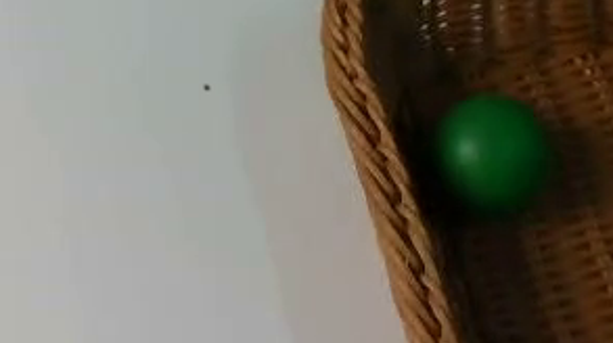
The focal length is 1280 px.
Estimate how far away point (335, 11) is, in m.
0.454
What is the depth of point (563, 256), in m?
0.467
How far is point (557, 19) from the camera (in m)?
0.495
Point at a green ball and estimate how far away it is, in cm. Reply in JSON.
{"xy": [492, 143], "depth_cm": 44.9}
